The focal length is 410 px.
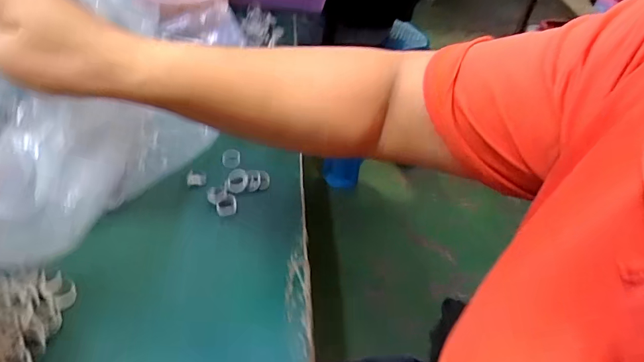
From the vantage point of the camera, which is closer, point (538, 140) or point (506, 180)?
point (538, 140)

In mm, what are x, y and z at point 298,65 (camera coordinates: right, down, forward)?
(-16, -80, 284)

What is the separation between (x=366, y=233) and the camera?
78.7 cm

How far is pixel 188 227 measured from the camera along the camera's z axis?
0.422 metres

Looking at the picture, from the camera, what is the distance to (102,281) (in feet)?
1.211

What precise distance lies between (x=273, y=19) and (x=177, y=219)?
415 millimetres

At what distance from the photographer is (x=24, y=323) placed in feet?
1.022

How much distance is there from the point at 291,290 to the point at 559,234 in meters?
0.222

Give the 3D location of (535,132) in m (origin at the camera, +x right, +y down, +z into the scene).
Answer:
(0.121, -0.027, 0.231)

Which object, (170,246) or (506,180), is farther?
(170,246)

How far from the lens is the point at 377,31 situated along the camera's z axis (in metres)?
1.095

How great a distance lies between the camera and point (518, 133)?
0.234m

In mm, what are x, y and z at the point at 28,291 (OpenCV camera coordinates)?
(-238, 89, 330)

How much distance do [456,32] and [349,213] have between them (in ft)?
5.365

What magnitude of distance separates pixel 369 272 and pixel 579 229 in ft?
2.007

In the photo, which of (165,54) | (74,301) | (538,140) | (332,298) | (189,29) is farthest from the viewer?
(332,298)

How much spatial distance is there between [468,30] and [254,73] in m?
2.094

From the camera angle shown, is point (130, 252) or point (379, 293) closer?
point (130, 252)

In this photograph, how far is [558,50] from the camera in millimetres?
228

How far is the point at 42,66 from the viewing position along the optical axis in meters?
0.229

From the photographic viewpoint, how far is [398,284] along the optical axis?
31.59 inches

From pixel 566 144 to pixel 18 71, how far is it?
0.306 metres

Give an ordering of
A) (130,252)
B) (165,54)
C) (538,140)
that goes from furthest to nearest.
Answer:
(130,252) > (165,54) > (538,140)
